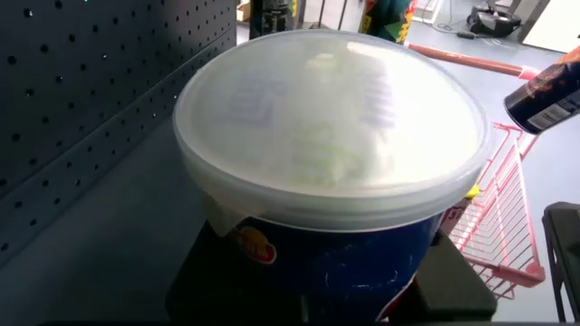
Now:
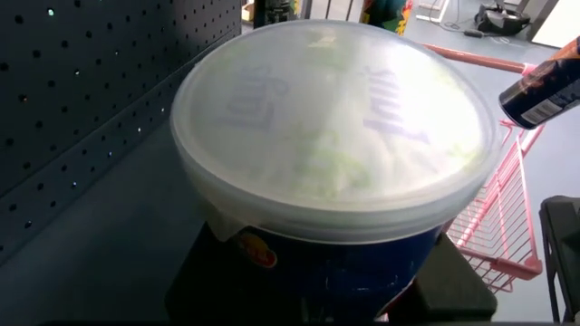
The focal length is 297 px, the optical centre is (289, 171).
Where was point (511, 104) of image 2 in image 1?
[517, 108]
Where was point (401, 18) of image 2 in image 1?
[405, 21]
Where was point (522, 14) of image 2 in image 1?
[513, 15]
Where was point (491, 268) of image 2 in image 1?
[493, 275]
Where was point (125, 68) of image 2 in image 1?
[113, 73]
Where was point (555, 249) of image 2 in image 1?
[560, 258]
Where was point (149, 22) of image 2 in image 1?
[139, 24]
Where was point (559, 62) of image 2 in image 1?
[568, 65]
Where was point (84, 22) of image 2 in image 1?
[67, 24]
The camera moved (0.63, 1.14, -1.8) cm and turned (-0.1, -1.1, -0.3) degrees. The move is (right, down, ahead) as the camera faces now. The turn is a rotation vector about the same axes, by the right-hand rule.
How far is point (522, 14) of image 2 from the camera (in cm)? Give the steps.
Same point in image 1: (513, 15)
Lens distortion: small
With the camera's turn undone = (513, 15) rotated by (0.1, 1.1, 0.3) degrees = (523, 13)
Disparity in x = 523 - 522 = 1 px, too small to triangulate
Depth by eye ≈ 400.7 cm
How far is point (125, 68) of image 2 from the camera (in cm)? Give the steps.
Same point in image 1: (113, 73)
Lens distortion: small
With the camera's turn undone = (113, 73) rotated by (0.1, 1.1, 0.3) degrees = (121, 73)
Disparity in y = 73 - 68 = 5 px, too small to triangulate
Depth by eye ≈ 32.3 cm
